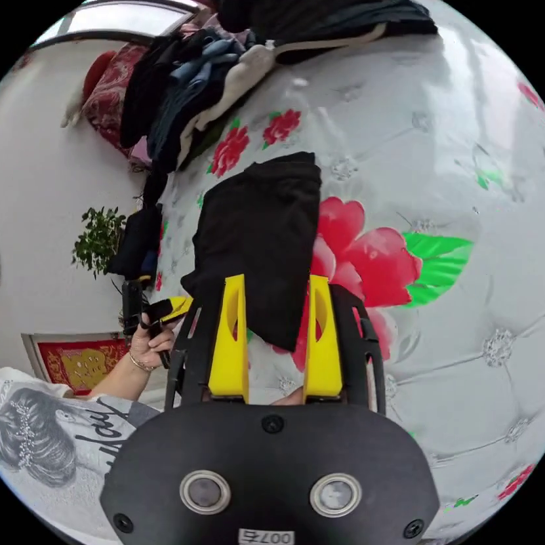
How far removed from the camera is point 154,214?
2.658 feet

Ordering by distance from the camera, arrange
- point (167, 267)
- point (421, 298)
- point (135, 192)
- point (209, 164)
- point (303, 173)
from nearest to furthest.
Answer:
point (421, 298) < point (303, 173) < point (209, 164) < point (167, 267) < point (135, 192)

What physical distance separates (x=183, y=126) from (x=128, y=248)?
626mm

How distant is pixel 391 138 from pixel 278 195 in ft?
0.632

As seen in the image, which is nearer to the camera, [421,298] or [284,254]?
[421,298]

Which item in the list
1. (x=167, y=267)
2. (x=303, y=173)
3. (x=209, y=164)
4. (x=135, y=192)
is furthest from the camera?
(x=135, y=192)

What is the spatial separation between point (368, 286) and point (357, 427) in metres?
0.186

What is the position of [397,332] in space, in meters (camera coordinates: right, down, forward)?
(0.139, 0.064, 0.171)

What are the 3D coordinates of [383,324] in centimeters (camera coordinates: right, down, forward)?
(12.7, 5.8, 18.3)

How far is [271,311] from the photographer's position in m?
0.275

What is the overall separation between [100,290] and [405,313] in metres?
2.177

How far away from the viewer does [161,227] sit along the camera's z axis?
0.846 meters

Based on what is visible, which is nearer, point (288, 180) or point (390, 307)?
point (390, 307)

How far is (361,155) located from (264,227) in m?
0.185

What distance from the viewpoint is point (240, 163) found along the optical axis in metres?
0.407

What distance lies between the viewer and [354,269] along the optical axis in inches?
8.46

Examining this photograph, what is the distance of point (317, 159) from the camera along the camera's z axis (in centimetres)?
26.2

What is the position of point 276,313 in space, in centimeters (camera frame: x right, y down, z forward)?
(0.6, 6.0, 27.1)

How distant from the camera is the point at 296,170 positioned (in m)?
0.266

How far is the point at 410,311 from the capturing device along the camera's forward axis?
0.540 ft

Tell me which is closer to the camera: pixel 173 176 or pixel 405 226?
pixel 405 226

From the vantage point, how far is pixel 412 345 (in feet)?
0.514

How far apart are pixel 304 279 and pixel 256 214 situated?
14.5 centimetres
